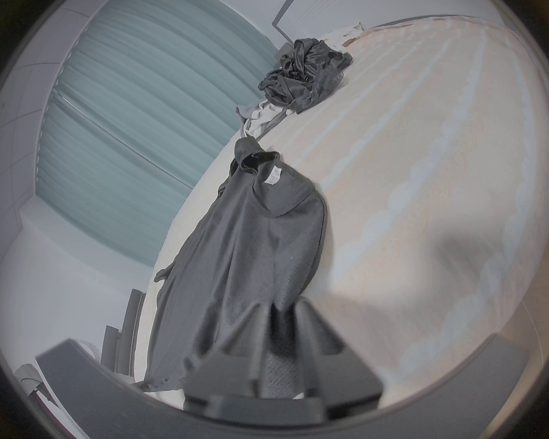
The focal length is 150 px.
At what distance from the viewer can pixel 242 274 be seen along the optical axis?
0.508 ft

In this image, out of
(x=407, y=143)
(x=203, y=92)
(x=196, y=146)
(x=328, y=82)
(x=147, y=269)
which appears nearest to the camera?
(x=407, y=143)

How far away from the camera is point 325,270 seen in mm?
107

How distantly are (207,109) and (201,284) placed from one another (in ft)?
5.259

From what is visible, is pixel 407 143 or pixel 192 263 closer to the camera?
pixel 407 143

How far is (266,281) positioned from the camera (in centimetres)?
12.9

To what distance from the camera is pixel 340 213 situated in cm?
12.2

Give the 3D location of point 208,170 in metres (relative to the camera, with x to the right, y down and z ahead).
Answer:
(-0.521, -0.383, 1.119)

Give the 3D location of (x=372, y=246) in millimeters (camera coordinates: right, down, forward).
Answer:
(66, 18, 91)

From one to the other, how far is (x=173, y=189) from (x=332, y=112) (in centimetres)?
183.0

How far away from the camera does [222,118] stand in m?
1.297

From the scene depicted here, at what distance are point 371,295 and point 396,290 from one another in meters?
0.015

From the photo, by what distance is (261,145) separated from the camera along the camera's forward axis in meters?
0.383

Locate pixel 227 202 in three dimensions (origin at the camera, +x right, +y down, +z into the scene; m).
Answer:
(-0.094, -0.034, 0.300)

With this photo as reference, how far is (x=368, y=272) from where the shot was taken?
0.280ft

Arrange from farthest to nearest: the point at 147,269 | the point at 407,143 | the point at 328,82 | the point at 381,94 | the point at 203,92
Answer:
1. the point at 147,269
2. the point at 203,92
3. the point at 328,82
4. the point at 381,94
5. the point at 407,143

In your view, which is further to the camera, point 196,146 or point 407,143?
point 196,146

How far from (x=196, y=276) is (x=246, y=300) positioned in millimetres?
169

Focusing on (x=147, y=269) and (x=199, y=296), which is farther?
(x=147, y=269)

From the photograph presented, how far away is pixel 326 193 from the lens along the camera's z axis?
0.471ft

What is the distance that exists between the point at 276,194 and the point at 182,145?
164.0 centimetres

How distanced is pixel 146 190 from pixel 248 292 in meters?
1.987

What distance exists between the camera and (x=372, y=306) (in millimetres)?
74
